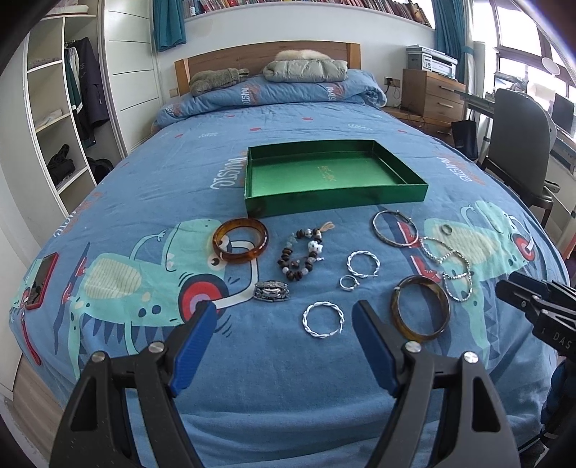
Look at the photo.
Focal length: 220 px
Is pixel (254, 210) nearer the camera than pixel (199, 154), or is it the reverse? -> pixel (254, 210)
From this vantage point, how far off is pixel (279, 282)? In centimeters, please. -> 24.0
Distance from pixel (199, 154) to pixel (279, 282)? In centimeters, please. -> 49.7
